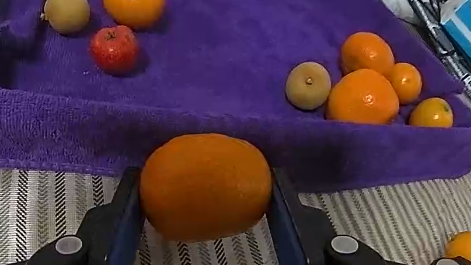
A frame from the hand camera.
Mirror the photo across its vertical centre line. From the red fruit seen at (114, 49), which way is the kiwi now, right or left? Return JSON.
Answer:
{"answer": "left"}
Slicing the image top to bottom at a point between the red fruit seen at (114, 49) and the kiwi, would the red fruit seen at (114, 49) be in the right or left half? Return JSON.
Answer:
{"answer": "left"}
